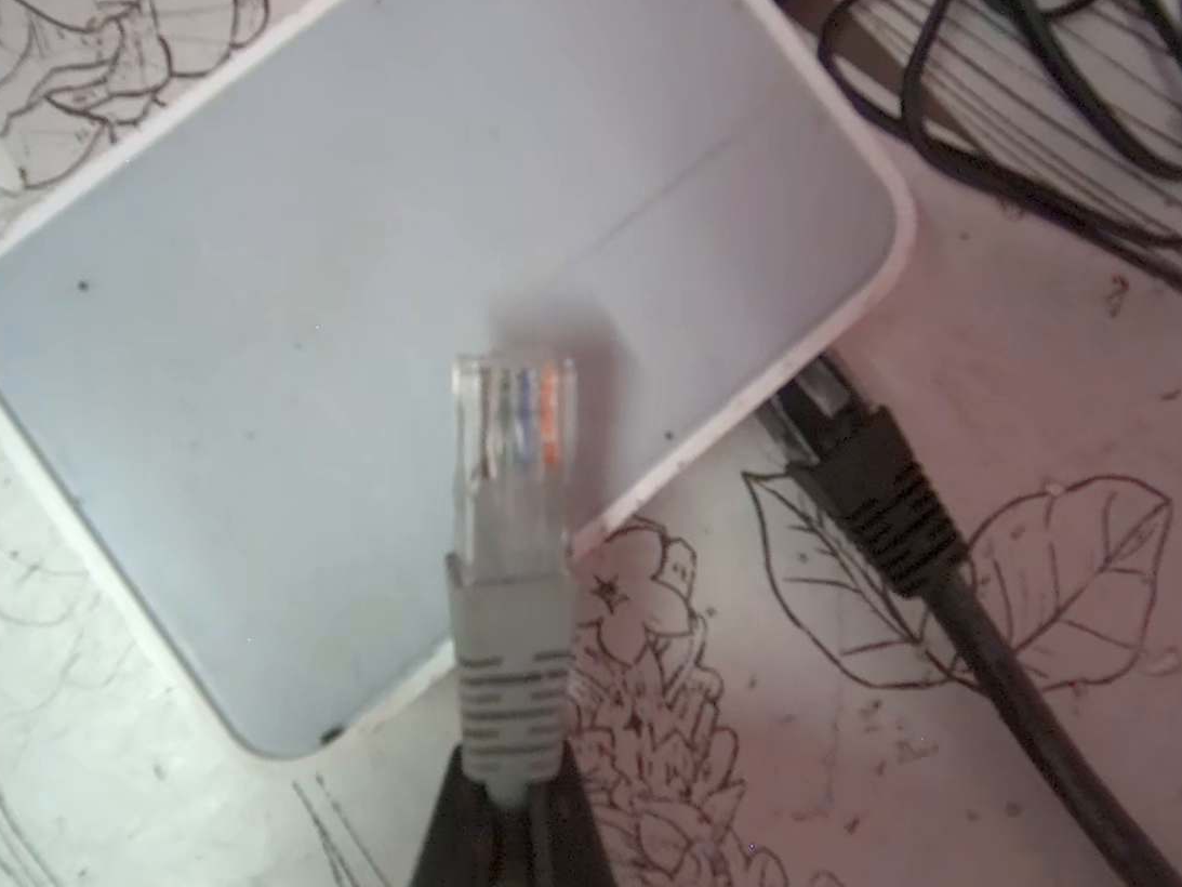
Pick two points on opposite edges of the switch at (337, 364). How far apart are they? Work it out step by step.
Actual size ≈ 10.4 cm
Edges: (85, 556), (787, 24)
Apparent size = √((787 − 85)² + (556 − 24)²) = 881 px
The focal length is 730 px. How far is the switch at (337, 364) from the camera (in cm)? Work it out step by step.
Distance = focal length × actual size ÷ apparent size = 730 × 10.4 ÷ 881 = 8.6 cm
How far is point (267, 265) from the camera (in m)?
0.09
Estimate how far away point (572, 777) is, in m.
0.08
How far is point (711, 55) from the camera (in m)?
0.09
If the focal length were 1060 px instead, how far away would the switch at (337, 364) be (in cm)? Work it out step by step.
Distance = focal length × actual size ÷ apparent size = 1060 × 10.4 ÷ 881 = 12.5 cm
